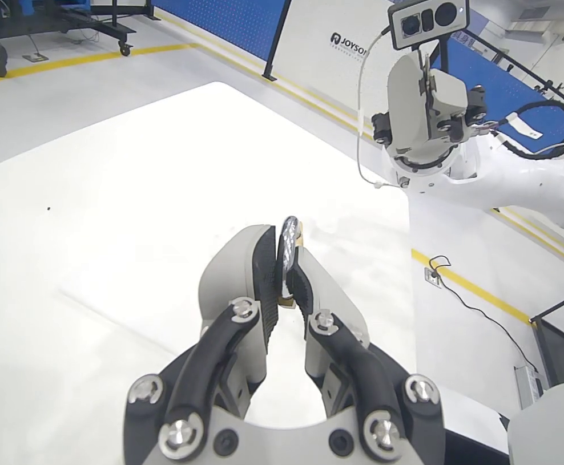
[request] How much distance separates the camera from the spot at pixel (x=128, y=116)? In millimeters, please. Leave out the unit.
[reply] 479
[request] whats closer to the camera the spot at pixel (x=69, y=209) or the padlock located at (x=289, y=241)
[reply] padlock located at (x=289, y=241)
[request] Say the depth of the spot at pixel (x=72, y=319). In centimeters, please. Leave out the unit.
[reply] 24.1
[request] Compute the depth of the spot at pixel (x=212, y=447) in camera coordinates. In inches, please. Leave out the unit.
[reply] 2.2
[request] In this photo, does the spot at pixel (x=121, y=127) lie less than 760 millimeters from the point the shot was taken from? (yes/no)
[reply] Yes.
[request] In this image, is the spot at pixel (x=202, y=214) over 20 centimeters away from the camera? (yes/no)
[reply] Yes.
